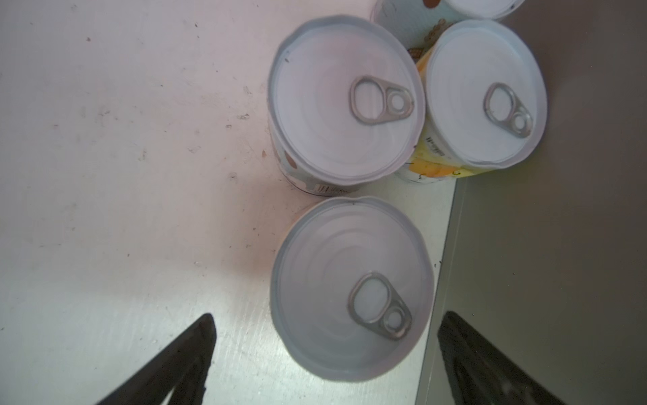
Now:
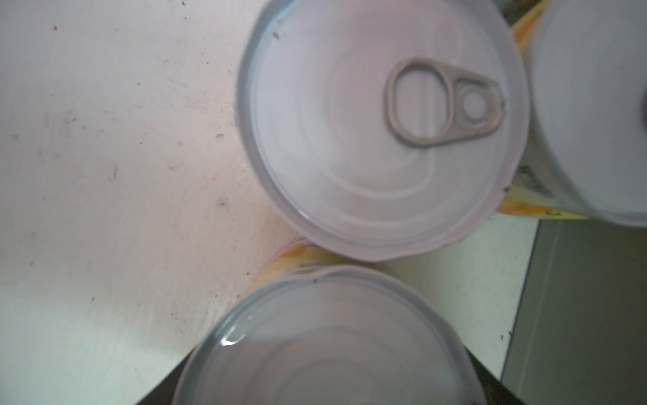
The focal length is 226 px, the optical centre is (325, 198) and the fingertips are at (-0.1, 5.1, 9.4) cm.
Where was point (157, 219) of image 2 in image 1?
[181, 190]
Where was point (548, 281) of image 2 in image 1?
[460, 222]
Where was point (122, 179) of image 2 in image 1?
[150, 159]
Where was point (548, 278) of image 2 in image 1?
[460, 220]
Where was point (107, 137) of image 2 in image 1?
[136, 126]
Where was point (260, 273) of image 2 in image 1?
[264, 228]
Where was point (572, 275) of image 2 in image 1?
[470, 214]
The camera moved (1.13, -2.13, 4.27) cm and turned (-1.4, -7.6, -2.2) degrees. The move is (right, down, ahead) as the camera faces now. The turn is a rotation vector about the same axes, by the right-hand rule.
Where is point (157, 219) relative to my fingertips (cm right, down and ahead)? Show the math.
Same point in image 1: (181, 190)
Lens distortion: small
With the camera's turn undone = (181, 190) rotated by (1.4, 7.6, 2.2) degrees = (220, 181)
Shift in x = 220 - 157 = 63 px
Pixels from centre = 220 - 325 = -105 px
Depth = (focal length * move right - pixels from centre * move ahead) / shift = (226 * 1.13 - (-105) * 4.27) / 63 = (255.38 - (-448.35)) / 63 = 703.73 / 63 = 11.2 cm
Right of the camera = (x - centre x) * depth / focal length = (157 - 325) * 11.2 / 226 = -8.3 cm
Down from the camera = (y - centre y) * depth / focal length = (219 - 198) * 11.2 / 226 = 1.0 cm
From the fingertips = (right, down, depth) - fingertips = (-8.3, 1.0, 11.2) - (-0.1, 5.1, 9.4) = (-8.2, -4.1, 1.8) cm
If I closed now, would that point be between the fingertips? no
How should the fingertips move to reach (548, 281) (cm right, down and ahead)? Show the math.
Same point in image 1: (460, 222)
Lens distortion: small
With the camera's turn undone = (460, 222) rotated by (1.4, 7.6, 2.2) degrees = (503, 225)
Shift in y = 225 - 281 = -56 px
Pixels from centre = 225 - 198 = 27 px
Depth = (focal length * move down - pixels from centre * move ahead) / shift = (226 * (-2.13) - 27 * 4.27) / (-56) = (-481.38 - 115.29) / (-56) = -596.67 / (-56) = 10.7 cm
Right of the camera: about 10.6 cm
Down from the camera: about 3.6 cm
From the fingertips = (right, down, depth) - fingertips = (10.6, 3.6, 10.7) - (-0.1, 5.1, 9.4) = (10.7, -1.5, 1.3) cm
If I closed now, would that point be between the fingertips? no
